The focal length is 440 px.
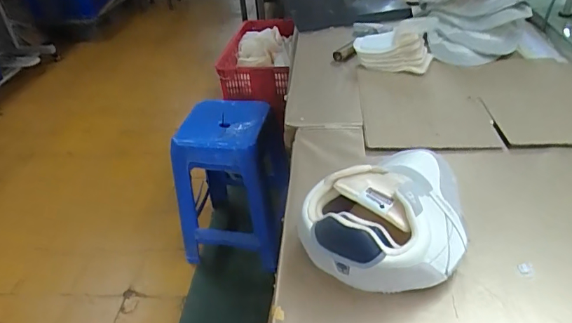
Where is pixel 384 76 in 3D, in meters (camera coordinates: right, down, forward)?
(0.188, -0.163, 0.835)

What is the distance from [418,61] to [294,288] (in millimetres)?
551

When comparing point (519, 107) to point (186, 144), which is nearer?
point (519, 107)

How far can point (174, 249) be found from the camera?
1.624 metres

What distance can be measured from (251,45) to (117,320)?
122.7 centimetres

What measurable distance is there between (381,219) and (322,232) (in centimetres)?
6.2

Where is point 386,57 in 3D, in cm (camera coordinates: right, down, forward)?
(19.6, -20.2, 85.2)

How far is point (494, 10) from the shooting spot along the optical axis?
0.888m

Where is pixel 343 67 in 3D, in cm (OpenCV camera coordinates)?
(12.0, -19.7, 91.8)

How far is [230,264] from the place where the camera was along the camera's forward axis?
52.65 inches

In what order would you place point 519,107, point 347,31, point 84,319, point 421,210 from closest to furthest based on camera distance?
1. point 421,210
2. point 519,107
3. point 347,31
4. point 84,319

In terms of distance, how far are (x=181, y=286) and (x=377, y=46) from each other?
3.715 feet

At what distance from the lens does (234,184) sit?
1565 millimetres

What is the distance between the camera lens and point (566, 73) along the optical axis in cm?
80.7

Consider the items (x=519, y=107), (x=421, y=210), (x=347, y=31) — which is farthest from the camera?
(x=347, y=31)

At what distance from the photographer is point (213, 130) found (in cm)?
124.4

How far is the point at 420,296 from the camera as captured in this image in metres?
0.458

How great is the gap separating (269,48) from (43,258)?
1.336 meters

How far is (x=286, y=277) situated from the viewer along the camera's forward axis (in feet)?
1.620

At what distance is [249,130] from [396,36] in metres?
0.526

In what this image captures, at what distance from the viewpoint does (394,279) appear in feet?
1.446

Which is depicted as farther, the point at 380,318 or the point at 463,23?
the point at 463,23

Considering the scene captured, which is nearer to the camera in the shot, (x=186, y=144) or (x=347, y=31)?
(x=347, y=31)
